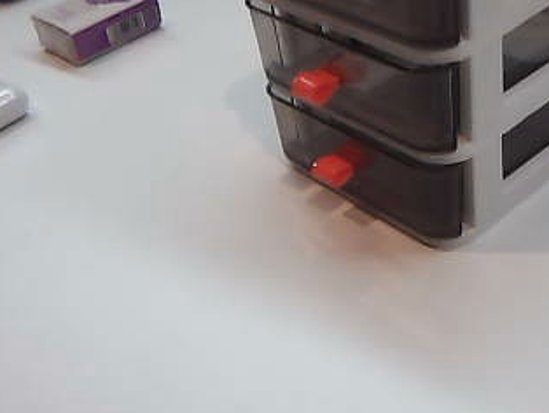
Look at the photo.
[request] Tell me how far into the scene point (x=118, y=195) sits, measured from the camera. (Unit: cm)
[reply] Along the camera's viewing axis, point (x=118, y=195) is 46.1cm out.
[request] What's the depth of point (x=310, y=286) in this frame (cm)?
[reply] In this image, the depth of point (x=310, y=286) is roughly 37.4cm.
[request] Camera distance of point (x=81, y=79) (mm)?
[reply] The distance from the camera to point (x=81, y=79) is 582mm.
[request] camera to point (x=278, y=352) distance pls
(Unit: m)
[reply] The camera sees point (x=278, y=352) at a depth of 0.345m.
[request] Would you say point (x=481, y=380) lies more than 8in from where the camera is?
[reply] Yes.
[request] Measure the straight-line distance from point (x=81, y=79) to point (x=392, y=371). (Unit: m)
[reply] From point (x=81, y=79) to point (x=392, y=371) it is 0.352m.
